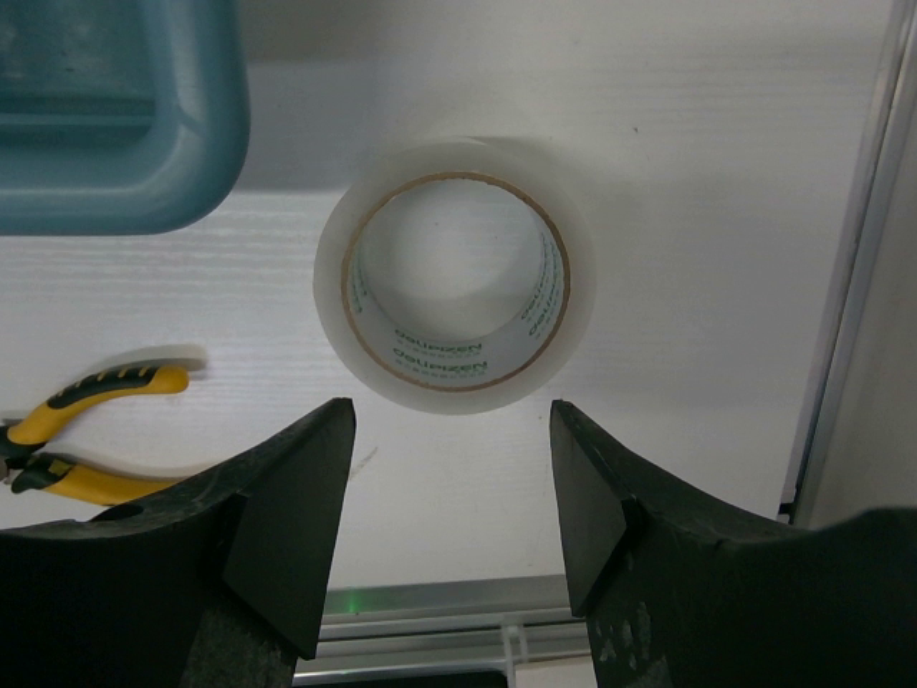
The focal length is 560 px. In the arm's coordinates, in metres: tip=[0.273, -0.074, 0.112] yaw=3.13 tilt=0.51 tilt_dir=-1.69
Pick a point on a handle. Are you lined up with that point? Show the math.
Handle: pixel (46, 422)
Spot straight below the gripper: (446, 300)
Error right in the picture ≈ -0.173 m
Error up in the picture ≈ -0.049 m
Picture right, in the arm's axes = (cos(yaw), sin(yaw)) = (cos(3.13), sin(3.13)) = (-1.000, 0.012)
Picture up, in the arm's axes = (-sin(yaw), cos(yaw)) = (-0.012, -1.000)
Move = error right × picture right + error up × picture up = -0.173 × (-1.000, 0.012) + (-0.049) × (-0.012, -1.000) = (0.174, 0.047) m
Target = tip + move = (0.273, -0.074) + (0.174, 0.047) = (0.447, -0.027) m
Length of the move = √(0.174² + 0.047²) = 0.180 m
Lined up (within 0.02 m)? 0.180 ≥ 0.02, so no
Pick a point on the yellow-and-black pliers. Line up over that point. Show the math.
Yellow-and-black pliers: pixel (46, 472)
Spot straight below the gripper: (446, 300)
Error right in the picture ≈ -0.182 m
Error up in the picture ≈ -0.076 m
Picture right, in the arm's axes = (cos(yaw), sin(yaw)) = (cos(3.13), sin(3.13)) = (-1.000, 0.012)
Picture up, in the arm's axes = (-sin(yaw), cos(yaw)) = (-0.012, -1.000)
Move = error right × picture right + error up × picture up = -0.182 × (-1.000, 0.012) + (-0.076) × (-0.012, -1.000) = (0.183, 0.074) m
Target = tip + move = (0.273, -0.074) + (0.183, 0.074) = (0.456, 0.000) m
Length of the move = √(0.183² + 0.074²) = 0.197 m
Lined up already (within 0.02 m)? 0.197 ≥ 0.02, so no
